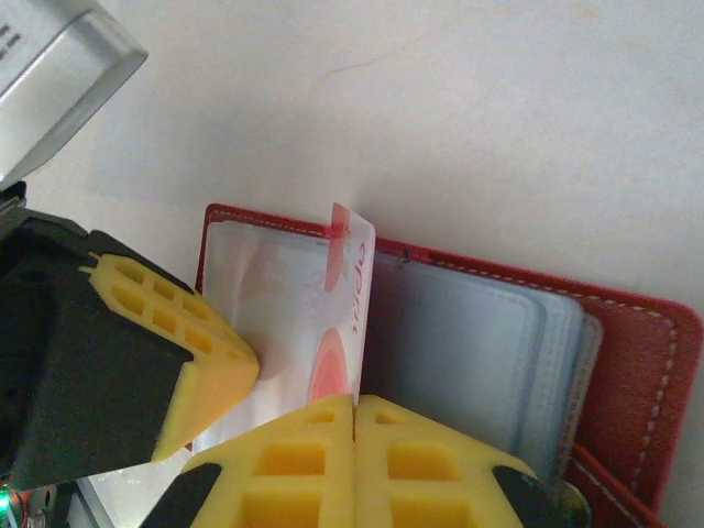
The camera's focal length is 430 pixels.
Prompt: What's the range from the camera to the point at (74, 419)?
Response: 4 in

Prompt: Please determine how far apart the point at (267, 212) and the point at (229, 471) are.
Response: 4 in

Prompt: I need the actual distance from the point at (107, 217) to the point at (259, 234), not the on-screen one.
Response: 6 in

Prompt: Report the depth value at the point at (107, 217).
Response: 10 in

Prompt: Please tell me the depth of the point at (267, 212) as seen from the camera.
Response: 6 in

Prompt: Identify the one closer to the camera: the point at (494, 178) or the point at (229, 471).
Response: the point at (229, 471)

